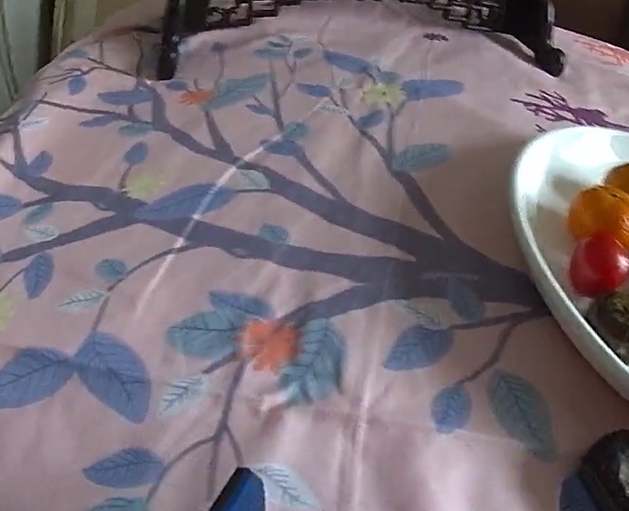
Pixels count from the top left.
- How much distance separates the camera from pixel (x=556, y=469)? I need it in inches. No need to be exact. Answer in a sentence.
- Its depth is about 7 inches.
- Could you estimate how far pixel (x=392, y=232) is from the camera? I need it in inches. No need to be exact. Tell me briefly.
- 10 inches from the camera.
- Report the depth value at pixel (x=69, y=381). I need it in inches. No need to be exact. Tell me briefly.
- 8 inches.
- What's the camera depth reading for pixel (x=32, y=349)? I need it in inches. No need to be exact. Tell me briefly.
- Approximately 8 inches.
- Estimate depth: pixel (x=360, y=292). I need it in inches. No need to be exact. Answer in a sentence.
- Pixel (x=360, y=292) sits about 9 inches away.
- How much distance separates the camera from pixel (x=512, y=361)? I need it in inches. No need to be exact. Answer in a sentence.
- The depth is 8 inches.
